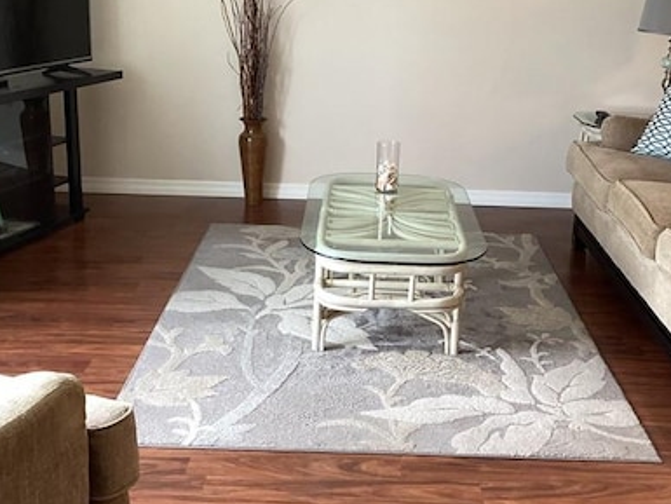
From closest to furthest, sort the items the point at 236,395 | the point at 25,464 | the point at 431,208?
the point at 25,464
the point at 236,395
the point at 431,208

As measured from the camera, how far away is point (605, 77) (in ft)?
16.7

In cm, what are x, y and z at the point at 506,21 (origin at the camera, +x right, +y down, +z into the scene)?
(87, -118, 505)

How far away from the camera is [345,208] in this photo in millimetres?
3630

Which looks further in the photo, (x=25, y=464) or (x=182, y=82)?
(x=182, y=82)

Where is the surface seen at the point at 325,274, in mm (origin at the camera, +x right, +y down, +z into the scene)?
(-34, 77, 3409)

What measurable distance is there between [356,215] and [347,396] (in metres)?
0.74

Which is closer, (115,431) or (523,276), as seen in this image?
(115,431)

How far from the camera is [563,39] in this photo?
505 cm

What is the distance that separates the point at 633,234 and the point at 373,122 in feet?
6.70

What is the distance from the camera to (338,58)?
16.9 ft

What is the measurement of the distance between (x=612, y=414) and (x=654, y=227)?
69 cm

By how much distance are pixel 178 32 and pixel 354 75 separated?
0.93m

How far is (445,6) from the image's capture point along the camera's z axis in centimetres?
504

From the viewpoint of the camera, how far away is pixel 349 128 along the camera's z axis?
17.2ft

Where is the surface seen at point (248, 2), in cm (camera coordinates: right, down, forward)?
(-43, -125, 501)

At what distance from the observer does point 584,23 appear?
5.02 meters

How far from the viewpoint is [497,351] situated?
3.44m

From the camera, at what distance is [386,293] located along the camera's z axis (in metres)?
3.31

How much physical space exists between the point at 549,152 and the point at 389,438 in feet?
9.20

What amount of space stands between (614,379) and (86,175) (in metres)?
3.22

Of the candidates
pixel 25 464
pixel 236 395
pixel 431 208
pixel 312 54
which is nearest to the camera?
pixel 25 464

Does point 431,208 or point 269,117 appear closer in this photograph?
point 431,208
